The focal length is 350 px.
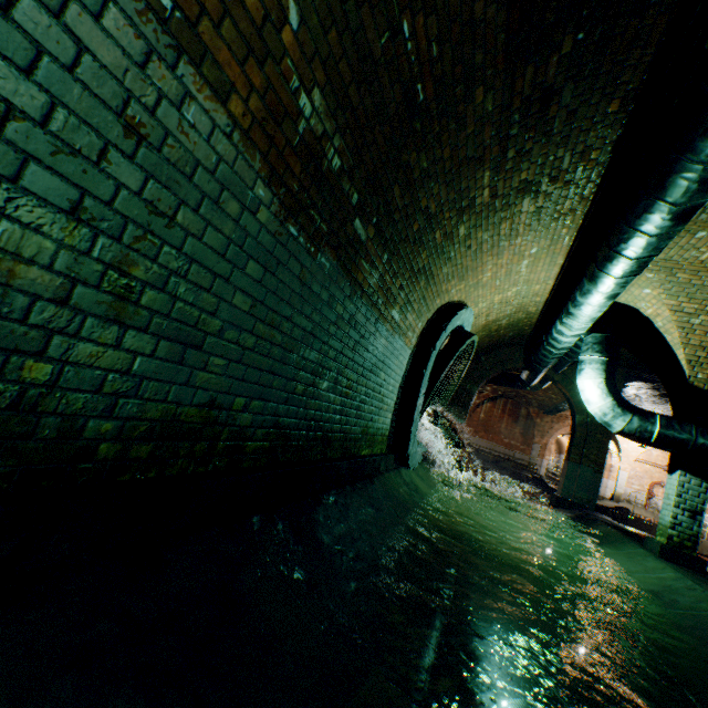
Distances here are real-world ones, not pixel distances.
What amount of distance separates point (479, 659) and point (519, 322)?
337 inches

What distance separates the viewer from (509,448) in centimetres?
2484

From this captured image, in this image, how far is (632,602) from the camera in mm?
4195

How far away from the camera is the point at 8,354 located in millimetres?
1082

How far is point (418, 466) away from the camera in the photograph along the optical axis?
7793mm

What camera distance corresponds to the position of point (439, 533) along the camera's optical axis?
438 cm

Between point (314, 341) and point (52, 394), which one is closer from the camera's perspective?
point (52, 394)

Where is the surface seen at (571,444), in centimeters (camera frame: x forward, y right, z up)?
(1105, 678, -281)

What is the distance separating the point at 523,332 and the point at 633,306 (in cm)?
376

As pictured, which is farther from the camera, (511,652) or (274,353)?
(511,652)

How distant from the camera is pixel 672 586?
15.7 ft

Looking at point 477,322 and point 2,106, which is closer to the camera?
point 2,106

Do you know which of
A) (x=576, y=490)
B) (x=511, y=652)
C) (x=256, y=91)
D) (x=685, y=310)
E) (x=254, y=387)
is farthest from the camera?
(x=576, y=490)

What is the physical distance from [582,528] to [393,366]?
22.5ft

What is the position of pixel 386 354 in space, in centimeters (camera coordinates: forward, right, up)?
(449, 41, -1)

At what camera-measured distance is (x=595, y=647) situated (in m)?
3.07

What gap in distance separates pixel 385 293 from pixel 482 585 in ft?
10.4

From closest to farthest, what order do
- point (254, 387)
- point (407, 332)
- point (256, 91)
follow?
point (256, 91) < point (254, 387) < point (407, 332)

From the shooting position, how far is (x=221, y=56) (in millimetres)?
1432

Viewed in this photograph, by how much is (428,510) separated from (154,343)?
15.8 feet

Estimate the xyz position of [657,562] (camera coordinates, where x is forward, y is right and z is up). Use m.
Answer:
(5.62, 4.83, -3.31)

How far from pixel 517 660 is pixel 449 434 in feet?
32.2

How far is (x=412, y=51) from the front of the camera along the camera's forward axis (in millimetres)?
2365
